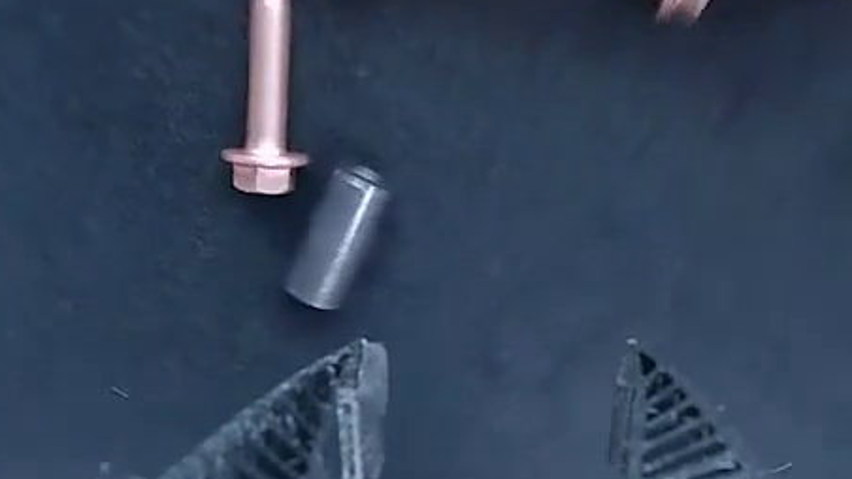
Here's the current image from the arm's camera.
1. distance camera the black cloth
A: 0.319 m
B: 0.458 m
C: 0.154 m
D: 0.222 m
D
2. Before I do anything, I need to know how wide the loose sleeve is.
0.017 m
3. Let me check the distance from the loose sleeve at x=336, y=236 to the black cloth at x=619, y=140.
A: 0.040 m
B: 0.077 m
B
